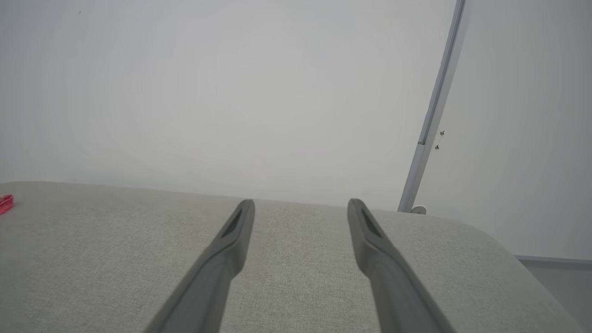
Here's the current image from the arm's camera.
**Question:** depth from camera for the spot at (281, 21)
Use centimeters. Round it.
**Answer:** 46 cm

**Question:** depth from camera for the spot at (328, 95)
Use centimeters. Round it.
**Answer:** 51 cm

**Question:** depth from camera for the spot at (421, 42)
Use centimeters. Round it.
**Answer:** 46 cm

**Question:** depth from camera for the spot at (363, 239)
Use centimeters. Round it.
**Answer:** 8 cm

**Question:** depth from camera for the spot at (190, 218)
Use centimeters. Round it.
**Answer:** 37 cm

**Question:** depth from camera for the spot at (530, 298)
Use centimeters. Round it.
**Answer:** 26 cm

